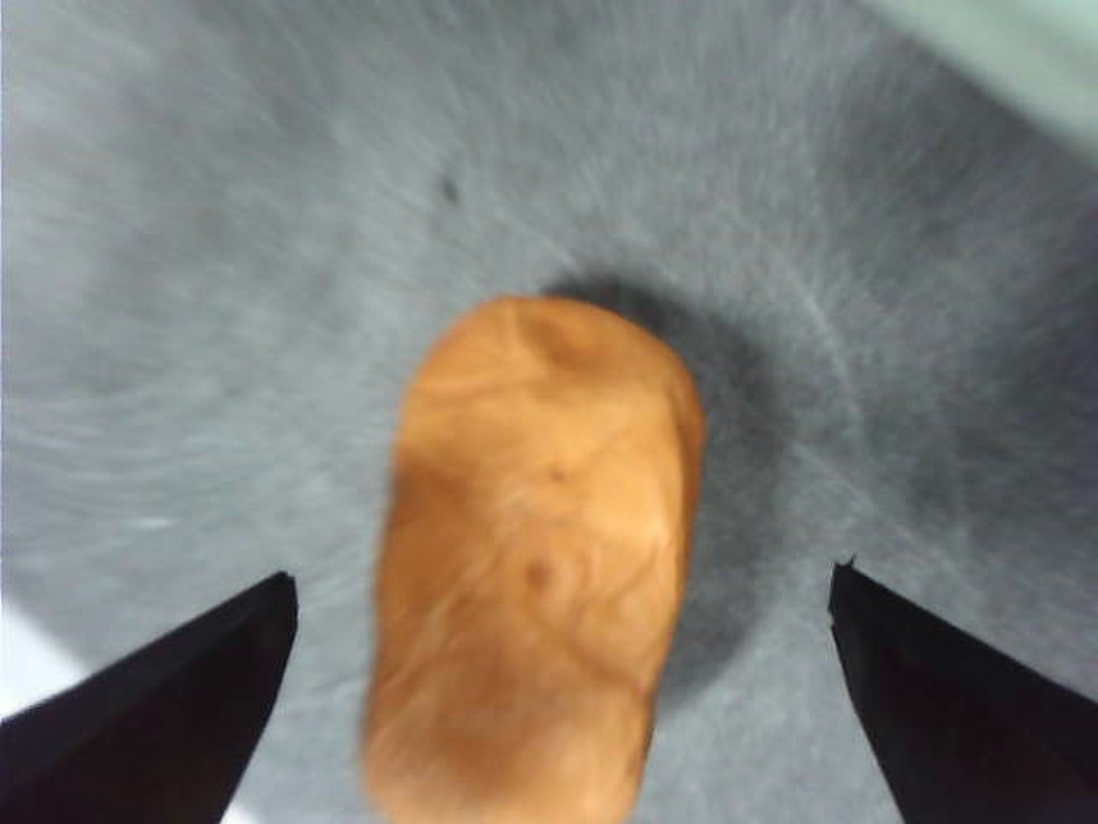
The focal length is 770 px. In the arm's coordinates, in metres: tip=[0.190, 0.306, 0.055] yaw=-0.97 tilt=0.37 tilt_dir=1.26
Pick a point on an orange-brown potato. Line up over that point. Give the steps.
Orange-brown potato: at (536, 551)
Spot straight below the gripper: (569, 595)
Error right in the picture ≈ -0.005 m
Error up in the picture ≈ 0.007 m
Picture right, in the arm's axes = (cos(yaw), sin(yaw)) = (cos(-0.97), sin(-0.97)) = (0.565, -0.825)
Picture up, in the arm's axes = (-sin(yaw), cos(yaw)) = (0.825, 0.565)
Move = error right × picture right + error up × picture up = -0.005 × (0.565, -0.825) + 0.007 × (0.825, 0.565) = (0.003, 0.008) m
New position = tip + move = (0.190, 0.306) + (0.003, 0.008) = (0.193, 0.314) m
Length of the move = √(0.003² + 0.008²) = 0.009 m
Lined up before the move (within 0.02 m)? 0.009 < 0.02, so yes
